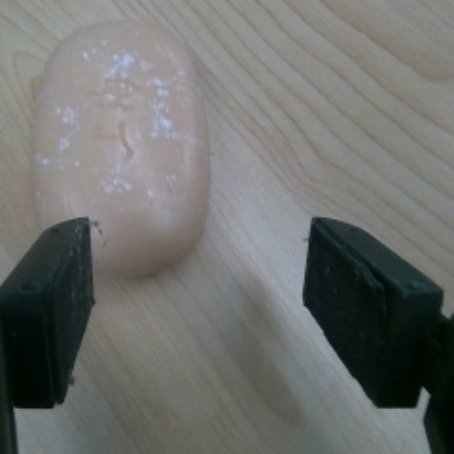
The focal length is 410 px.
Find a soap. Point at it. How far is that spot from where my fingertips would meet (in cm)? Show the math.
Where the fingertips would meet: pixel (200, 250), depth: about 11.2 cm
Soap: pixel (122, 148), depth: about 12.3 cm
Forward = object depth - fingertip depth = 12.3 - 11.2 = 1.1 cm
Right of the fingertips: about -2.2 cm
Down from the fingertips: about -3.0 cm
Distance = sqrt(forward^2 + right^2 + down^2) = sqrt(1.1^2 + (-2.2)^2 + (-3.0)^2) = 3.9 cm
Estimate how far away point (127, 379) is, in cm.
13.0
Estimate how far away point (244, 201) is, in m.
0.144
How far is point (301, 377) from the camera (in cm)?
12.7
